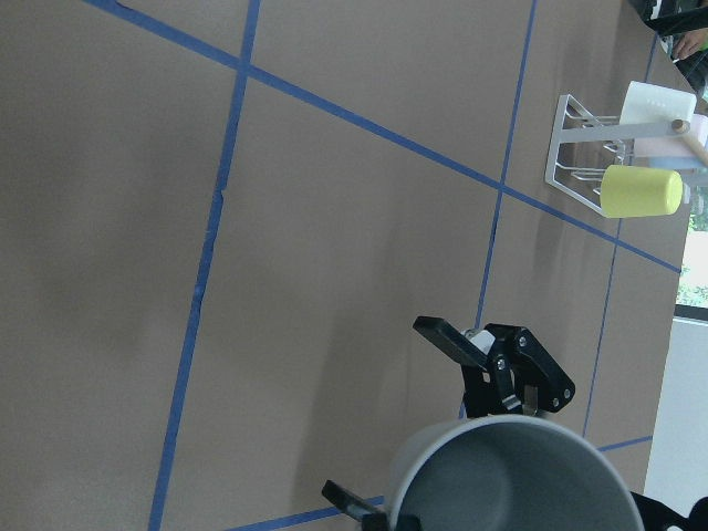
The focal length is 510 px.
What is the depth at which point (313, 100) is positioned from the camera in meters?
0.47

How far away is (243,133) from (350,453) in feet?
1.12

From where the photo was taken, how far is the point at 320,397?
51.0cm

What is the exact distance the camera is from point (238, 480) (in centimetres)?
45.6

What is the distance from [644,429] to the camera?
1159 mm

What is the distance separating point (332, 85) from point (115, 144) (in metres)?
0.21

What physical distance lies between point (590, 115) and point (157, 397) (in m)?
0.75

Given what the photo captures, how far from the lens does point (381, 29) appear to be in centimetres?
51.3

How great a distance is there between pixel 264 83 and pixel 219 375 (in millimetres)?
249

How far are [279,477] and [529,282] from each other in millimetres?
460

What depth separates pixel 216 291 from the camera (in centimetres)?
42.3

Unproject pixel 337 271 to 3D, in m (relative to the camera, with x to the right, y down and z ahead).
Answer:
(-0.017, 0.003, 0.508)

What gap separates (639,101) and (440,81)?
1.004 ft

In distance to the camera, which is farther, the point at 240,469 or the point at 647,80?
the point at 647,80

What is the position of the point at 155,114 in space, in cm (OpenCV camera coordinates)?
(-14.6, -11.3, 37.6)

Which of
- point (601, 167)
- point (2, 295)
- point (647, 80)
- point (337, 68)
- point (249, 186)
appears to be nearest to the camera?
point (2, 295)

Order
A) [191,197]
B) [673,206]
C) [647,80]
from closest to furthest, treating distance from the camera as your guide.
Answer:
1. [191,197]
2. [673,206]
3. [647,80]

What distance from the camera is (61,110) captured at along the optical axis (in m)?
0.34

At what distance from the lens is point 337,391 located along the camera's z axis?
1.722 ft

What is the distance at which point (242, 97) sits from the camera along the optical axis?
421 mm

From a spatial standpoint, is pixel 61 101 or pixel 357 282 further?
pixel 357 282

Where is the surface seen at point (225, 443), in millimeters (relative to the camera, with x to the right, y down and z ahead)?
(-111, 150, 443)

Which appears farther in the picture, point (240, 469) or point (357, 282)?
point (357, 282)
